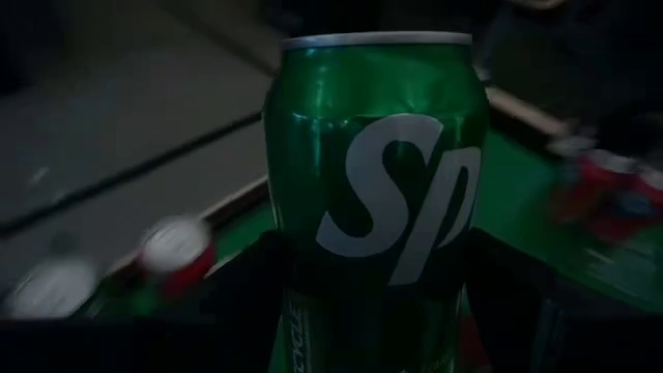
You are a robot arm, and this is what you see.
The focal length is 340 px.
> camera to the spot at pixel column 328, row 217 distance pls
about 3.3 inches
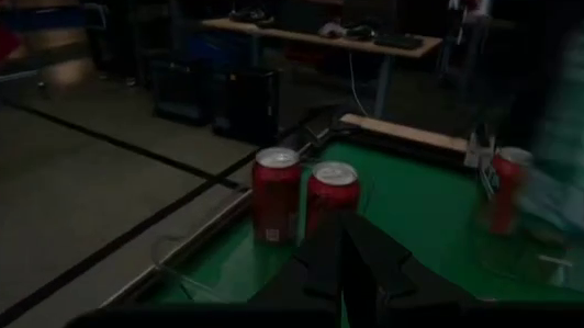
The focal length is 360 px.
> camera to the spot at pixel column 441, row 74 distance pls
about 137.4 inches
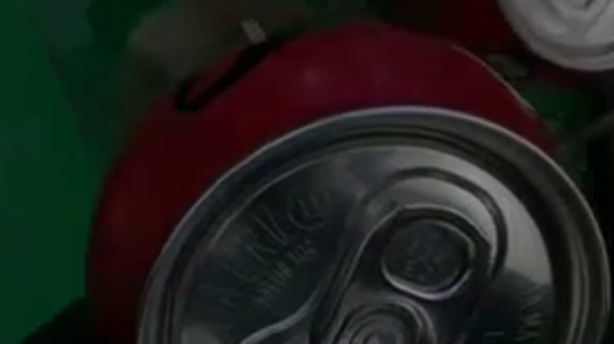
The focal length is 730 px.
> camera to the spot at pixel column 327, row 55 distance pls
about 3.2 inches
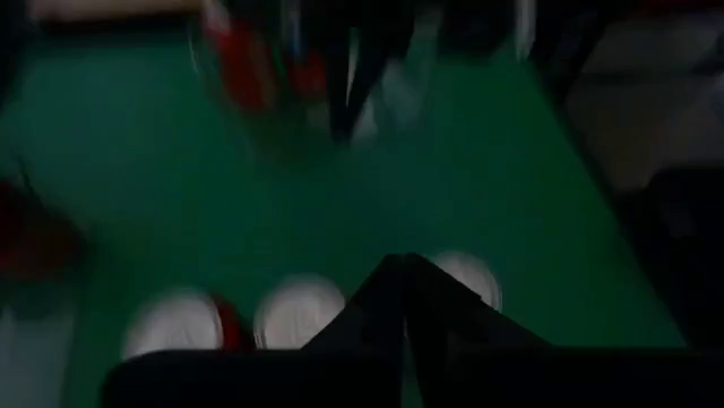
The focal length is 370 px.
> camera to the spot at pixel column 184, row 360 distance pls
about 1.4 inches
